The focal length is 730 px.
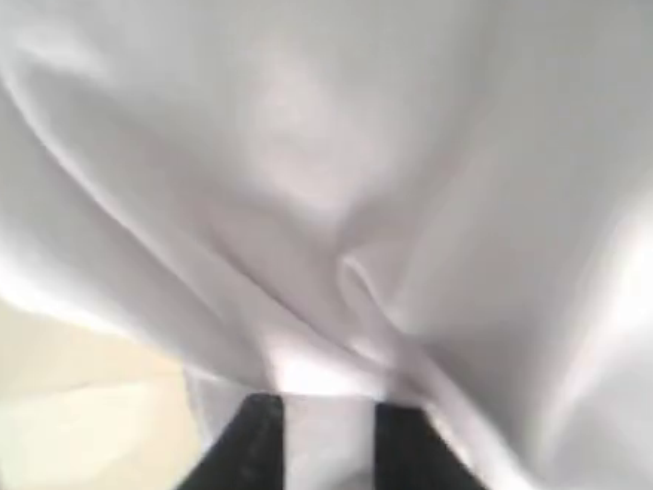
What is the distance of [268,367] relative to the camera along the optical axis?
124 mm

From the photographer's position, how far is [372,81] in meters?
0.104

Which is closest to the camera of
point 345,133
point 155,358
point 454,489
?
point 454,489

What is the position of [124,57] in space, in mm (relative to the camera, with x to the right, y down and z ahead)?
(-31, -28, 111)

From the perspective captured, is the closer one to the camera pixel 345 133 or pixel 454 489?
pixel 454 489

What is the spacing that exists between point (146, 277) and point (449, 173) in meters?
0.054

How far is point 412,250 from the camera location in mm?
113

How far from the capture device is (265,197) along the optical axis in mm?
115

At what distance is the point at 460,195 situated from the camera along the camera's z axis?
0.108m

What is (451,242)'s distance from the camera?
111 mm

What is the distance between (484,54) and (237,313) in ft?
0.187

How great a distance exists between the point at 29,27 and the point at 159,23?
23 mm

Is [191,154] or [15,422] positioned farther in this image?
[15,422]

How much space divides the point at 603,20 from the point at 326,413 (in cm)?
7.5

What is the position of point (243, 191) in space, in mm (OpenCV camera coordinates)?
(-13, -8, 116)

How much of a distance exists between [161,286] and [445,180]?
0.168ft

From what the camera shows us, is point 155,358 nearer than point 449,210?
No

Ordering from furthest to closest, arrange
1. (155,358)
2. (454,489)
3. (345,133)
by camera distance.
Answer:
(155,358) → (345,133) → (454,489)

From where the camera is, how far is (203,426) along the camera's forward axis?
0.137m

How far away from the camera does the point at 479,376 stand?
0.387 ft

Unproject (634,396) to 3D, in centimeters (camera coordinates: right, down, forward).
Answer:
(4.9, 2.4, 11.6)

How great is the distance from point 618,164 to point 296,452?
7.2cm

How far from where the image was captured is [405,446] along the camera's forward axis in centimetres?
10.6
